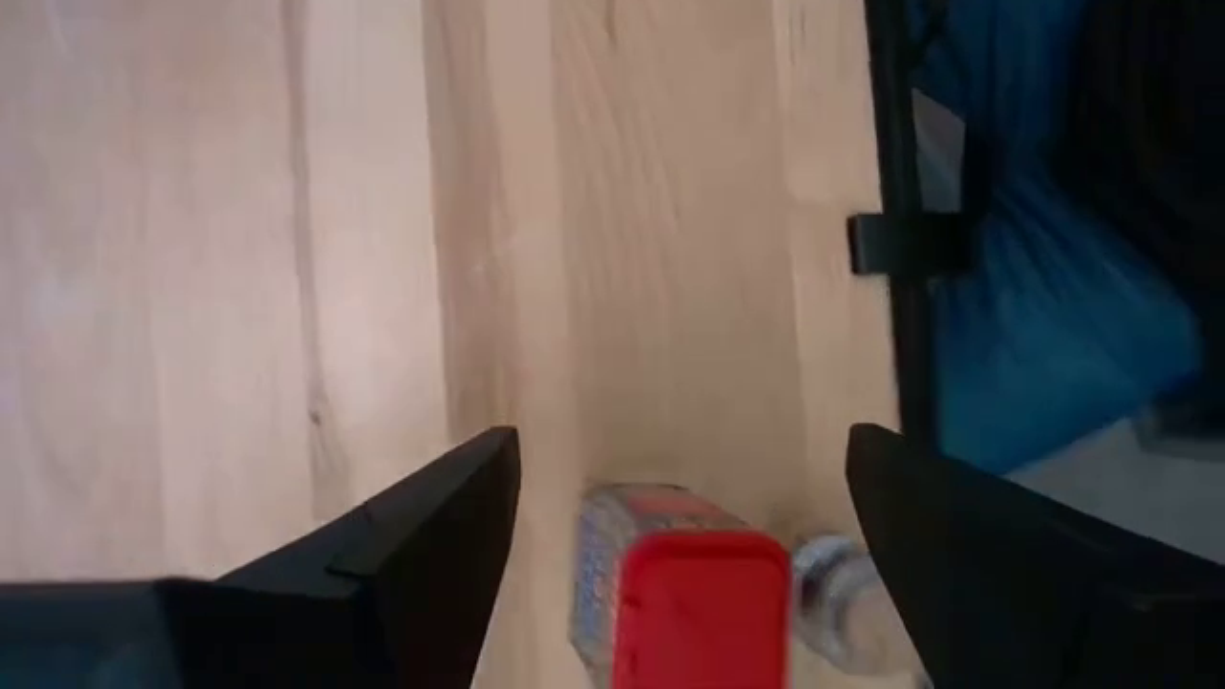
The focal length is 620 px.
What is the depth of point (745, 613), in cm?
15.9
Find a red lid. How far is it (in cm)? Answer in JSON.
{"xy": [703, 577], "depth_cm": 15.7}
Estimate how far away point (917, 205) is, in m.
0.27
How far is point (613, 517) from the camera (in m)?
0.19
